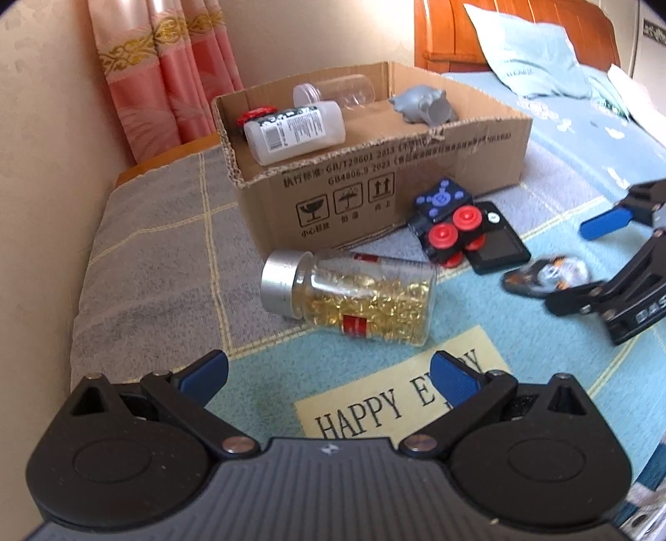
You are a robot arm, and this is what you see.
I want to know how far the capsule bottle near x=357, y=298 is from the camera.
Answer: 15.5 centimeters
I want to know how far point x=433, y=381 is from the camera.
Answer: 12.8 centimeters
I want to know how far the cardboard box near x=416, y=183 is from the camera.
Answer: 20.5 centimeters
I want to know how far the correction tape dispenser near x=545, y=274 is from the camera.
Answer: 17.7 centimeters
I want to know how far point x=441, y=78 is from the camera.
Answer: 28.5 centimeters
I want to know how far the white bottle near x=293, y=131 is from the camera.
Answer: 24.8 centimeters
